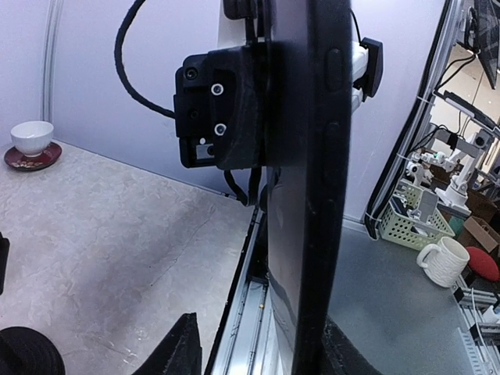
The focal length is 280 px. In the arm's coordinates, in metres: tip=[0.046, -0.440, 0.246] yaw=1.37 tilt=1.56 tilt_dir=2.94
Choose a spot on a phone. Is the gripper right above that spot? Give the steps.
Phone: at (308, 196)
Spot straight below the gripper: below the image
Offset right in the image: about -0.005 m
Offset up in the image: about -0.011 m (measured in the arm's xy plane; from this camera angle, the point appears above the landing spot)
Image right, in the arm's axes = (cos(yaw), sin(yaw)) = (cos(1.37), sin(1.37)) = (0.199, 0.980)
Image up, in the arm's axes = (-sin(yaw), cos(yaw)) = (-0.980, 0.199)
Move = offset right * image right + offset up * image up = -0.005 * (0.199, 0.980) + (-0.011) * (-0.980, 0.199) = (0.010, -0.007) m
Goal = tip + move = (0.046, -0.440) + (0.010, -0.007) = (0.056, -0.447) m
Distance to move = sqrt(0.010^2 + (-0.007)^2) = 0.012 m
Lined up (within 0.02 m)? 0.012 < 0.02, so yes
